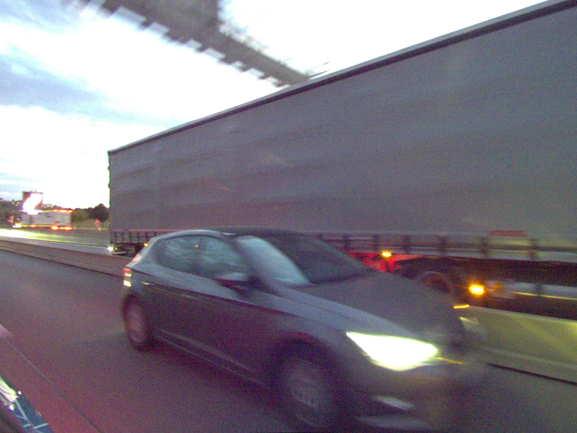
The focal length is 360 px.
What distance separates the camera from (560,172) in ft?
13.5

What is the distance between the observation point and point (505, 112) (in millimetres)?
4444

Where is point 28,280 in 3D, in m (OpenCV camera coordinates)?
(-6.85, 1.63, 9.67)

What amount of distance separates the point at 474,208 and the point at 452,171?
0.57m

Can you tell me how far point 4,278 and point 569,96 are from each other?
12.9m

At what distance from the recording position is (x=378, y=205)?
5654 mm

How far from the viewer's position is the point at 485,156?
4581 millimetres

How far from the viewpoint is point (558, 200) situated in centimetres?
410

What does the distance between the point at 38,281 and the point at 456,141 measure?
10.3 meters

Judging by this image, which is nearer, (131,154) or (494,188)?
(494,188)

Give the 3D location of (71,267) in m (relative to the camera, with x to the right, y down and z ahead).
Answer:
(-7.26, 1.66, 12.28)

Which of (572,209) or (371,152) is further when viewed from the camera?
(371,152)

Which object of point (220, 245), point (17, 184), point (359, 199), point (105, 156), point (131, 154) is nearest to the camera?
point (220, 245)

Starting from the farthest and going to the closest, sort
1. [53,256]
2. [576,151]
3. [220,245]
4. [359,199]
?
[53,256] → [359,199] → [220,245] → [576,151]

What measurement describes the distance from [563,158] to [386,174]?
2.22 meters

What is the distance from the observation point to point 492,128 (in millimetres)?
4548

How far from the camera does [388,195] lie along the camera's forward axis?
5.53 m

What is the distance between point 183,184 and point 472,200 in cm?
700

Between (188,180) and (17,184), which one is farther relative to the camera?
(17,184)

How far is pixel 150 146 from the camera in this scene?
10.6 metres

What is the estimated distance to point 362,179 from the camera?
582 cm

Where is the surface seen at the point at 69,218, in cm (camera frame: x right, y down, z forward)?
(-4089, 45, 6822)

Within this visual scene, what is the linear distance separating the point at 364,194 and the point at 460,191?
148 centimetres
